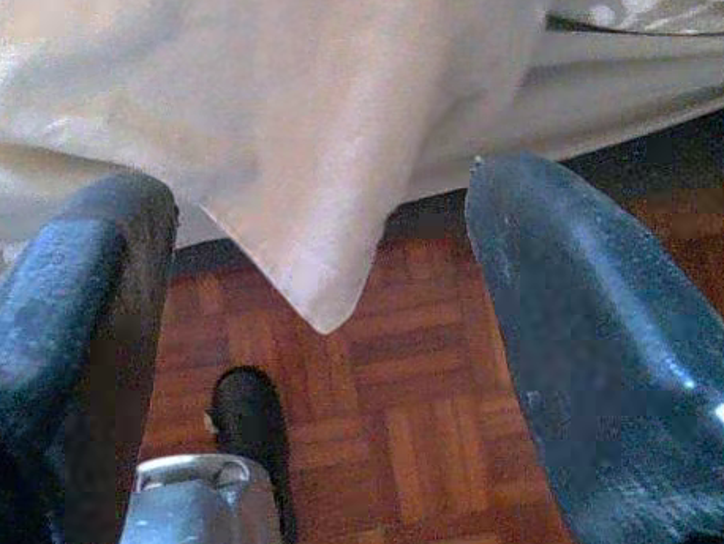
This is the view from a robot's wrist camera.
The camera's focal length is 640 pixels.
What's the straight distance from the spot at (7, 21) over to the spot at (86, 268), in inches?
5.9
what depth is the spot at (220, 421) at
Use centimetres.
63.8
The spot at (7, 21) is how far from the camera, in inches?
6.8
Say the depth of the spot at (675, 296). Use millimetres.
64
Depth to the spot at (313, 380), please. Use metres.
0.679
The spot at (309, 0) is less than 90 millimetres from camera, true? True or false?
False.
